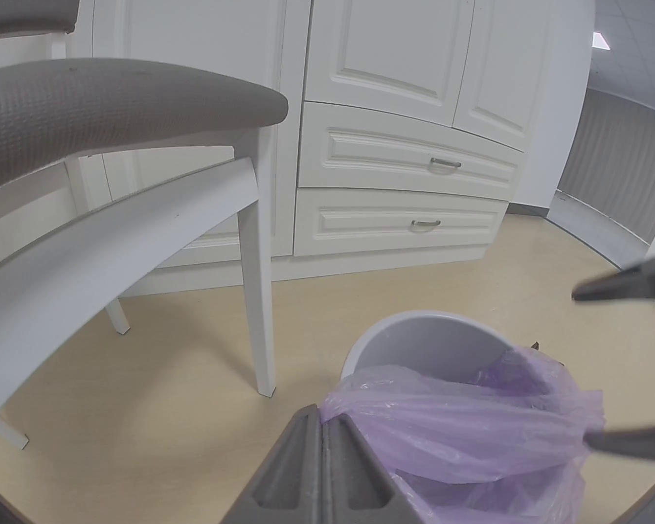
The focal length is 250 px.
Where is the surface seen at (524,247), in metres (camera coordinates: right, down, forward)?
(1.069, -0.095, 1.178)

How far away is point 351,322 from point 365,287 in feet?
0.493

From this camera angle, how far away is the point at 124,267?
0.325ft

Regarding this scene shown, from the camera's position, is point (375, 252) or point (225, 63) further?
point (375, 252)

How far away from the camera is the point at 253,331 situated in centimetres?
31.3

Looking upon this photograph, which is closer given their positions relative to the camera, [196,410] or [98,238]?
[98,238]

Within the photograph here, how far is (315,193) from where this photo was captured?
0.577 m

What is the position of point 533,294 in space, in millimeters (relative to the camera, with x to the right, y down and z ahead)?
(780, 109, 796)

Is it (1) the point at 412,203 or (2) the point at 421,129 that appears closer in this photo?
(2) the point at 421,129

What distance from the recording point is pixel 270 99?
0.158m

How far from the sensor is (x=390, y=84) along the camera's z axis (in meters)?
0.487

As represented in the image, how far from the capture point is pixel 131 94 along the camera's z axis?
0.063 metres

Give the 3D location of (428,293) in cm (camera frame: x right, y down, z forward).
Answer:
(30.0, 9.1, 72.2)

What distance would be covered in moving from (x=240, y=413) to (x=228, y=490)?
0.128 meters

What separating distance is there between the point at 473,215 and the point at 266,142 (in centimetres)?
79.5

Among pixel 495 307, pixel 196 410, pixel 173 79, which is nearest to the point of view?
pixel 173 79

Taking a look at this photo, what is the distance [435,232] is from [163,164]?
0.754 metres

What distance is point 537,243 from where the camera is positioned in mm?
1270

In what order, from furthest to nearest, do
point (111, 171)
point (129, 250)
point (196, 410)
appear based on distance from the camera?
point (111, 171), point (196, 410), point (129, 250)

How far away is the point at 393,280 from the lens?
76.0cm

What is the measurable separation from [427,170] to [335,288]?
15.94 inches

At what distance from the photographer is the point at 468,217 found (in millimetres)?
788

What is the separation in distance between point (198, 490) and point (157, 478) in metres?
0.068
